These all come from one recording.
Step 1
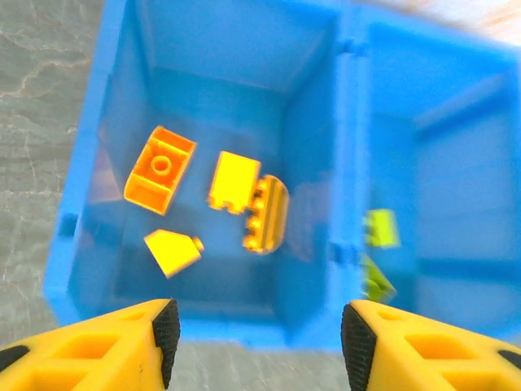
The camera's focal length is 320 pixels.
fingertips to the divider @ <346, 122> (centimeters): 14.5
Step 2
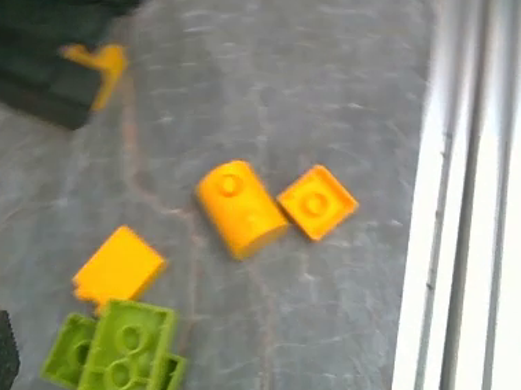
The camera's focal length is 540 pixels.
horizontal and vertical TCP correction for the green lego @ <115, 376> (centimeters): 7.2 to the left; 13.2 down
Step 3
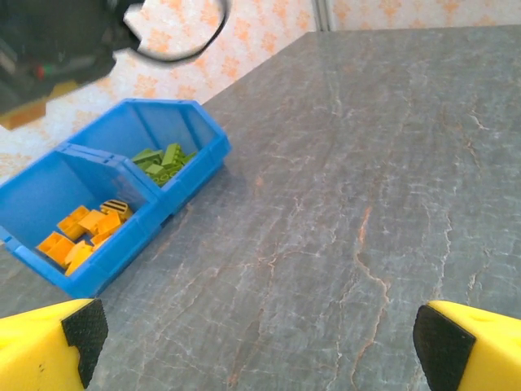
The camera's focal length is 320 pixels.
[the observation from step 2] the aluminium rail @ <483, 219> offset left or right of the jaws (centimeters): 11.7 to the right
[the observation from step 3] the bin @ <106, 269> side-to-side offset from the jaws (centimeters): 18.8 to the left
